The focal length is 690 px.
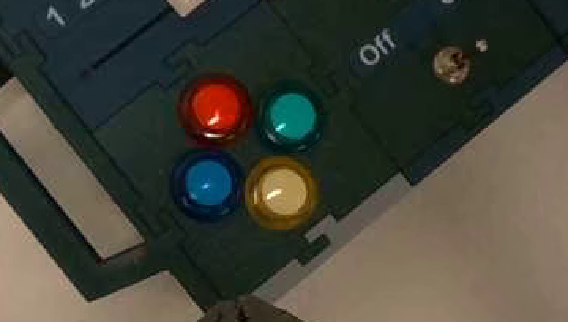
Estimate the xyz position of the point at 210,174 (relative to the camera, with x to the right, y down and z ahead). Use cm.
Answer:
(-3.2, 0.6, 29.5)

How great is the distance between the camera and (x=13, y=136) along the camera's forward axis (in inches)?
14.24

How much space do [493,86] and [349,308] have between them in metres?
0.15

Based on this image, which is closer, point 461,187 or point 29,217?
point 29,217

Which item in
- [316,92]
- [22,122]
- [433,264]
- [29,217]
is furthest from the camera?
[433,264]

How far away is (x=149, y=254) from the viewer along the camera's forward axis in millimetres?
298

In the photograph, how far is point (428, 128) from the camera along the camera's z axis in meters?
0.33

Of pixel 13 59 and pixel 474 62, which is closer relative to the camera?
pixel 13 59

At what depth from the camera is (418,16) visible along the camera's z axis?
0.33 meters

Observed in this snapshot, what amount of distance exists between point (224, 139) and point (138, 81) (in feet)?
0.15

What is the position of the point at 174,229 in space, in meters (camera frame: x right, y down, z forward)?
(-0.049, 0.031, 0.301)

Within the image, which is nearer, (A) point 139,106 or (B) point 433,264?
(A) point 139,106

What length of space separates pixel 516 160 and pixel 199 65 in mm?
215

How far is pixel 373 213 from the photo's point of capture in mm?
318

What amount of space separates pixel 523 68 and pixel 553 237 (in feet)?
0.44

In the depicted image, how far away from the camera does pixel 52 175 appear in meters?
0.37

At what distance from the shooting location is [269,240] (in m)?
0.31

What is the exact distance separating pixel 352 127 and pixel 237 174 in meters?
0.06

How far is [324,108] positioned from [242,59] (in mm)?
43

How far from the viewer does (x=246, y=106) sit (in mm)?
305

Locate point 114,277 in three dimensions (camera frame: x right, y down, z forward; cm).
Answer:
(-7.5, 5.2, 29.4)

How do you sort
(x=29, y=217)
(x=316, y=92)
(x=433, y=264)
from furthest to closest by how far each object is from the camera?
(x=433, y=264) → (x=316, y=92) → (x=29, y=217)

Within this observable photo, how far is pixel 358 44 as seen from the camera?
0.32m
